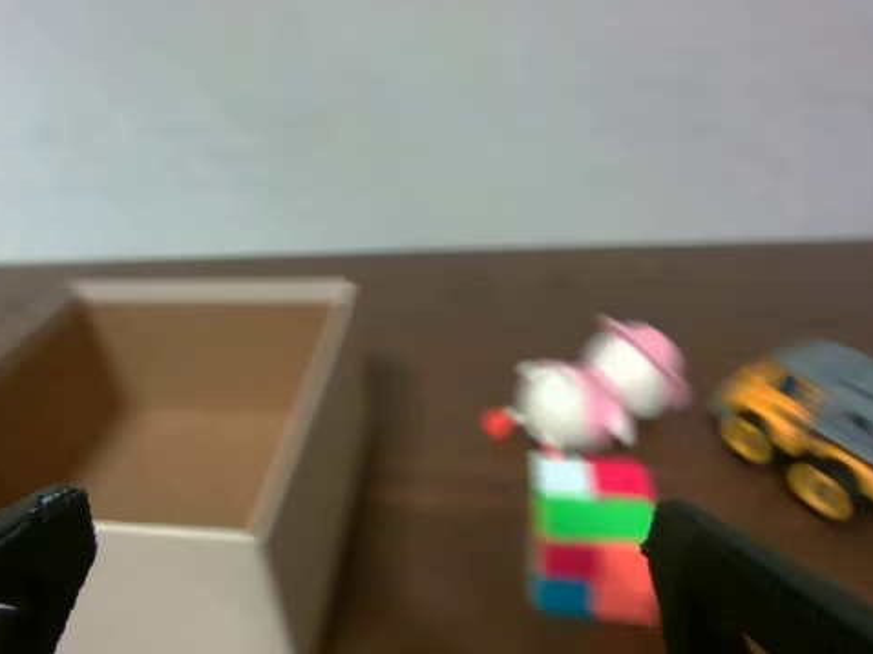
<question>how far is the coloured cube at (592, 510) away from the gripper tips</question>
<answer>My estimate: 192 millimeters.</answer>
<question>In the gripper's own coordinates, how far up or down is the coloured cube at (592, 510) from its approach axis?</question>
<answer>It's 108 millimeters down.</answer>
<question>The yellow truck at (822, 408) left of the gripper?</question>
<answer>no</answer>
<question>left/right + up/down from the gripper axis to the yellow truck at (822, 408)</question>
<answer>It's 224 millimeters right and 87 millimeters down.</answer>
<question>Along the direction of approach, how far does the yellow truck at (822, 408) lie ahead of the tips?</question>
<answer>176 millimeters along the approach axis.</answer>
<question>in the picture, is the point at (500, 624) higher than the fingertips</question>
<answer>No.</answer>
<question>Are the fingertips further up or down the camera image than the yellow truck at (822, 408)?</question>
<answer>The fingertips are further down in the camera image.</answer>
